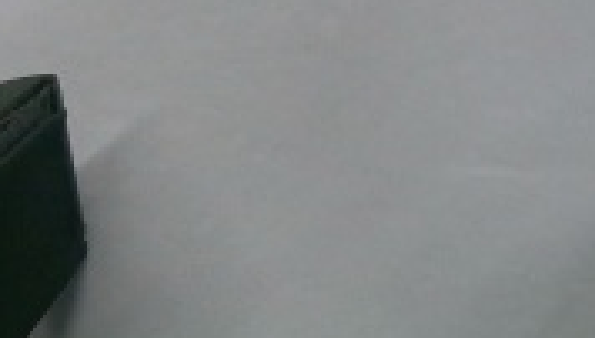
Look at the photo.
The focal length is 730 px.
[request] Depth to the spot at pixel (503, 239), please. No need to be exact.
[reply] About 9 centimeters.
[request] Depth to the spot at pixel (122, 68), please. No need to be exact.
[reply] About 11 centimeters.
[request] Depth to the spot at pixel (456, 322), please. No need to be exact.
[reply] About 9 centimeters.
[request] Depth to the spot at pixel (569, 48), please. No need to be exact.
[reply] About 10 centimeters.
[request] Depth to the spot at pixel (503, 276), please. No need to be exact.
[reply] About 9 centimeters.
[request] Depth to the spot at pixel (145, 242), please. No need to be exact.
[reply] About 10 centimeters.
